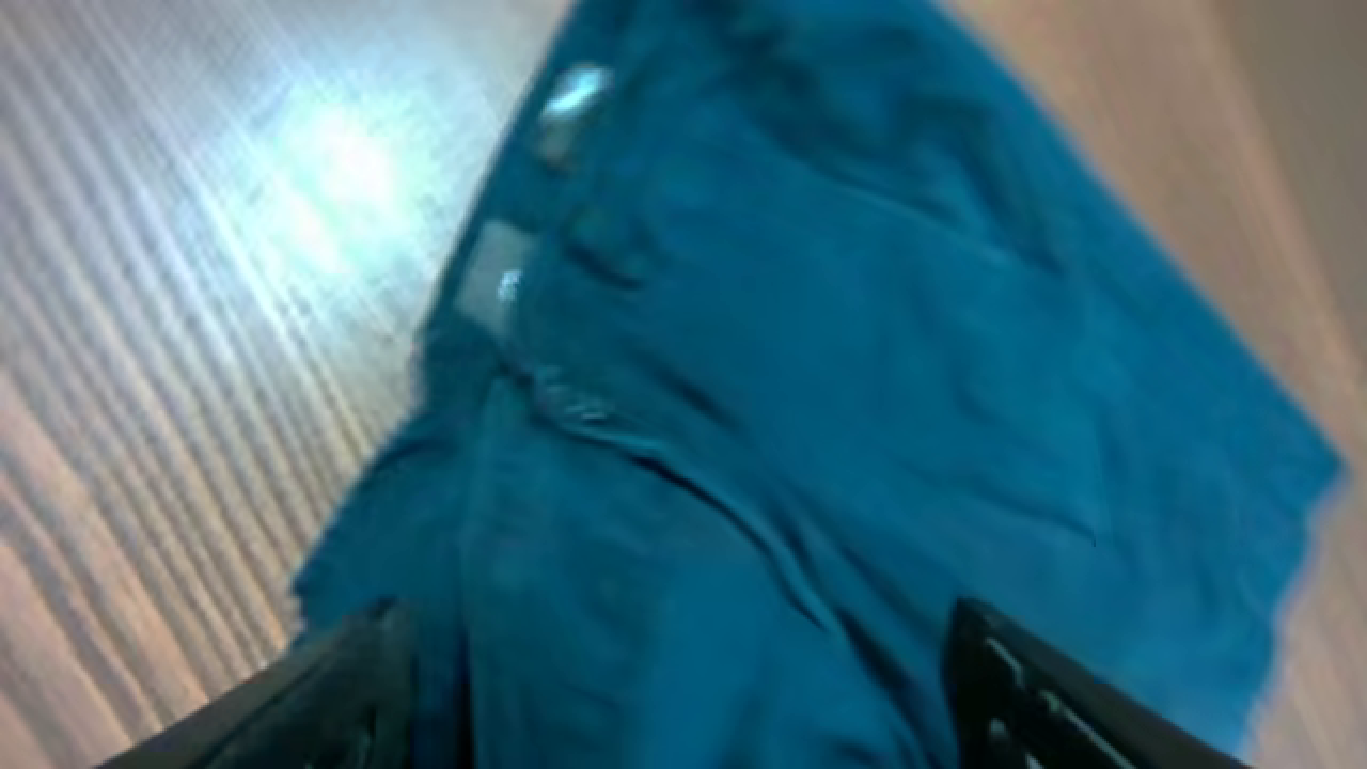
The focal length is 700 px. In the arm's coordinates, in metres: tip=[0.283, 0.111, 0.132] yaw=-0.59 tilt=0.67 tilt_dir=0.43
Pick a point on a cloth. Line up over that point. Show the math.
Cloth: pixel (857, 391)
Where the gripper would land: (511, 526)
Error right in the picture ≈ 0.140 m
Error up in the picture ≈ 0.050 m
Picture right, in the arm's axes = (cos(yaw), sin(yaw)) = (cos(-0.59), sin(-0.59)) = (0.831, -0.556)
Picture up, in the arm's axes = (-sin(yaw), cos(yaw)) = (0.556, 0.831)
Move = error right * picture right + error up * picture up = 0.140 * (0.831, -0.556) + 0.050 * (0.556, 0.831) = (0.144, -0.036) m
New position = tip + move = (0.283, 0.111) + (0.144, -0.036) = (0.427, 0.075) m
Length of the move = sqrt(0.144^2 + (-0.036)^2) = 0.148 m
Lined up already (within 0.02 m)? 0.148 >= 0.02, so no
